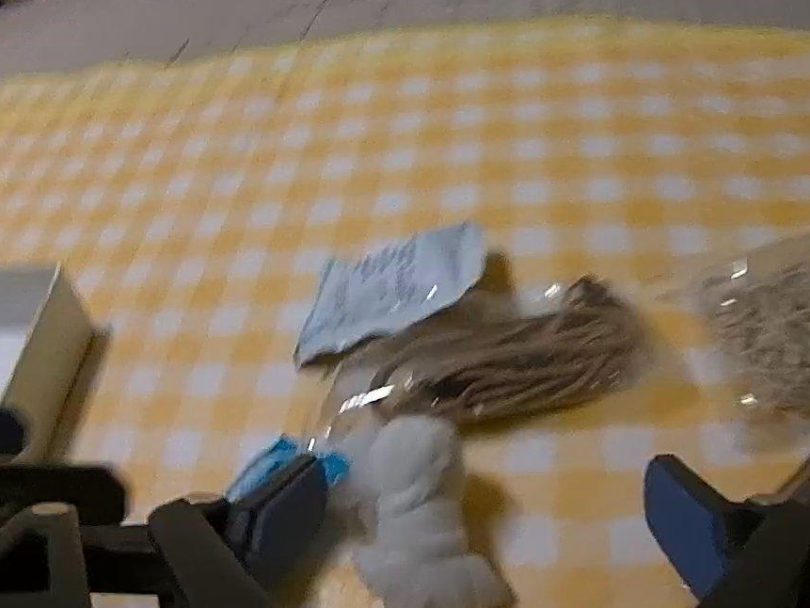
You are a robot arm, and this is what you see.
* **more distant: the packet at x=394, y=287 or the yellow checked cloth at x=191, y=198:** The yellow checked cloth.
* **real length of the packet at x=394, y=287:** 9cm.
